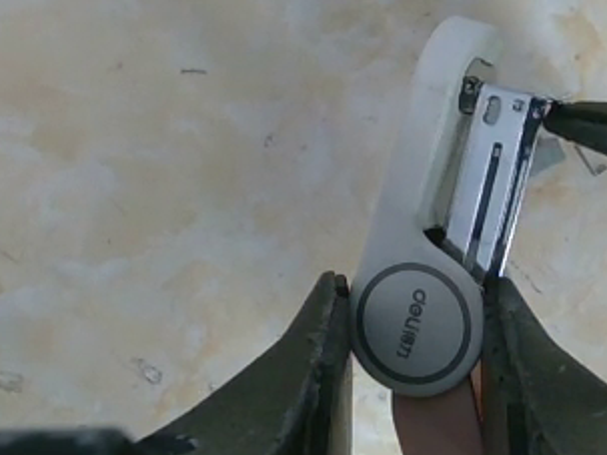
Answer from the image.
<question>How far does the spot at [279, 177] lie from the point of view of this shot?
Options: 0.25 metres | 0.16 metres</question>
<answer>0.25 metres</answer>
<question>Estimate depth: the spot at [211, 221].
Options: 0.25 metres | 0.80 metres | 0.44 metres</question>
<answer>0.25 metres</answer>
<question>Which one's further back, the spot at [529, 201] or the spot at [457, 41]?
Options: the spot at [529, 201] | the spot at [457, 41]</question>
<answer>the spot at [529, 201]</answer>
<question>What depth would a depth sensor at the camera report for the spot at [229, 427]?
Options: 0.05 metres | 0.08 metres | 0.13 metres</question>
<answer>0.08 metres</answer>
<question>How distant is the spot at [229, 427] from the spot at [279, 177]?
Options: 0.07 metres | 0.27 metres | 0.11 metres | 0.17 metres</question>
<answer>0.17 metres</answer>
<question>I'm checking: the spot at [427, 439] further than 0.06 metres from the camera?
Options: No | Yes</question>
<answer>Yes</answer>
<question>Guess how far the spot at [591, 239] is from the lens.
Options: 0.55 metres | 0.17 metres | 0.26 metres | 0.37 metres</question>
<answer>0.26 metres</answer>
